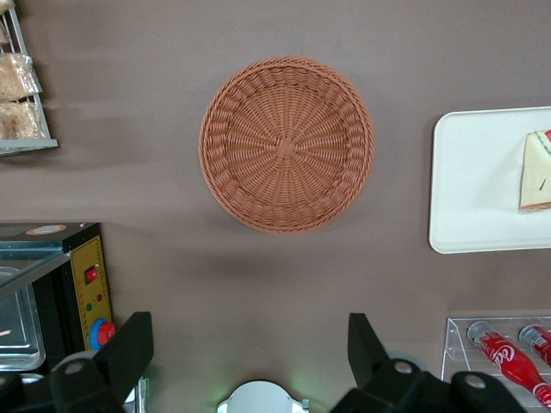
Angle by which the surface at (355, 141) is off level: 53°
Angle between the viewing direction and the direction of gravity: 13°
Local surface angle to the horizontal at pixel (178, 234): 0°
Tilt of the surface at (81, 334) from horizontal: 79°
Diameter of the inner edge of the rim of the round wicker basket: 27.4 centimeters
